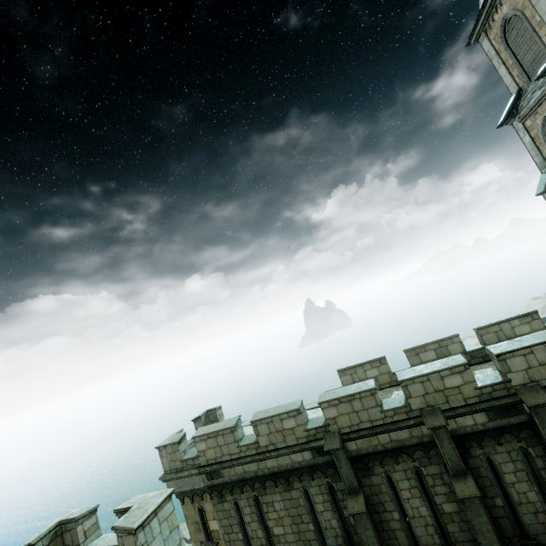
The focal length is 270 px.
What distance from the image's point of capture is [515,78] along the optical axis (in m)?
16.1

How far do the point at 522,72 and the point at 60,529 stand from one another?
92.3 ft

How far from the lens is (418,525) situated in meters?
9.24

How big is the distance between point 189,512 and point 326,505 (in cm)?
632

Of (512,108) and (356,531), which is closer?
(356,531)

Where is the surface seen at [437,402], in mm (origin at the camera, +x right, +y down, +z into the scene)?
(5438, 4279, 9039)

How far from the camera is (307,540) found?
10406 millimetres

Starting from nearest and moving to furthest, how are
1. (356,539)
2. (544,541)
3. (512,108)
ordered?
(544,541) → (356,539) → (512,108)

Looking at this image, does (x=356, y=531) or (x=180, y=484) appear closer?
(x=356, y=531)

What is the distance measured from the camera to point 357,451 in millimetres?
9758

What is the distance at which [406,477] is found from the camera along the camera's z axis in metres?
9.43

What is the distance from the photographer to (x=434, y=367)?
9.27 meters

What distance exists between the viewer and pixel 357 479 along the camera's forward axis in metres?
9.84

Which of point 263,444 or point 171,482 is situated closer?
point 263,444

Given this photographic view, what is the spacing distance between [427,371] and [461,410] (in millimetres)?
1423

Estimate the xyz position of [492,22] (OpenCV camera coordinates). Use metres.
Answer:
(12.76, -14.54, 15.85)

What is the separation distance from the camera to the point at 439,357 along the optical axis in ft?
39.5

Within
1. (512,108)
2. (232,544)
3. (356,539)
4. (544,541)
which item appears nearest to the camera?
(544,541)

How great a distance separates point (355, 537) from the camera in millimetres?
9867

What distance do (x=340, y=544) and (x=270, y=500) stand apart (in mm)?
2870

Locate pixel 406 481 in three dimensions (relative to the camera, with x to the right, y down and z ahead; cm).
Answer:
(461, 720, 942)

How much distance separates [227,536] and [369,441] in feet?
25.0

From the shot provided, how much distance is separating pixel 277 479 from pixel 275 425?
7.13ft
